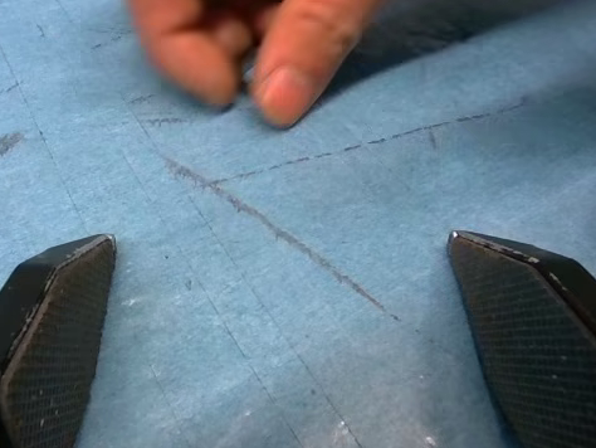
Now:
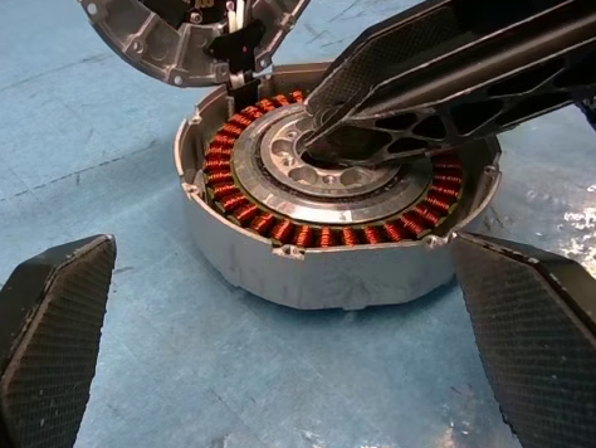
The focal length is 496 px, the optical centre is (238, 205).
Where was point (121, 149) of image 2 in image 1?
[478, 99]
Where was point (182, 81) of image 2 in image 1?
out of view
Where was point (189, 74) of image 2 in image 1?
out of view
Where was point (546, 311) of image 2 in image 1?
on the gripper
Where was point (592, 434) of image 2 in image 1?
on the gripper
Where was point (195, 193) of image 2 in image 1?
out of view
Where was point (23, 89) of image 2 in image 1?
out of view
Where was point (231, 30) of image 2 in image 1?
out of view
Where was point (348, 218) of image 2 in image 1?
out of view
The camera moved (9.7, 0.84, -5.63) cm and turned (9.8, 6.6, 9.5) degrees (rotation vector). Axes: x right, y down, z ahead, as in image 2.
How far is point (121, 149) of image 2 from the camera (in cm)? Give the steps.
In image 1: (478, 99)
Lens distortion: small
Without the rotation = (478, 99) rotated by (-9.8, -6.6, -9.5) degrees = (394, 157)
Parallax in x = 394 - 121 = 273 px
Pixels from centre = 394 - 238 = 156 px
Depth = (focal length · move right - pixels from centre · move ahead) / parallax = (496 · 9.7 - 156 · (-5.63)) / 273 = (4811.2 - (-878.28)) / 273 = 5689.48 / 273 = 20.8 cm
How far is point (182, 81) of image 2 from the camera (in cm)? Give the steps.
In image 1: out of view, so can't triangulate
Depth ≈ 16.4 cm
